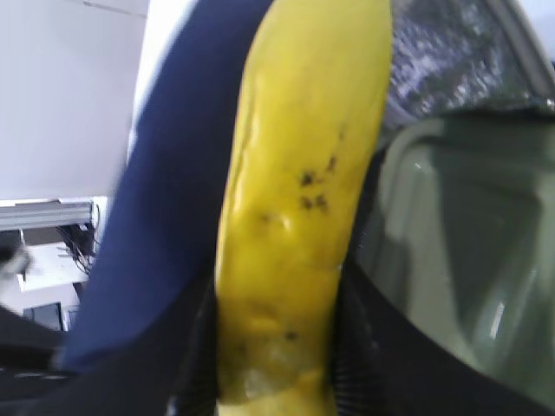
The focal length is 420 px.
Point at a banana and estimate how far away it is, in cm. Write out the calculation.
Pixel: (316, 74)
Opposite edges: (226, 195), (354, 215)
Size in the image = sqrt((354 - 226)^2 + (215 - 195)^2) = 130 px
Actual size: about 2.8 cm
Depth = focal length * actual size / size in the image = 420 * 2.8 / 130 = 9.0 cm
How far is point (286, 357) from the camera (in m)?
0.092
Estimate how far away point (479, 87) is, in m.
0.254
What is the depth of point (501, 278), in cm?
25.2
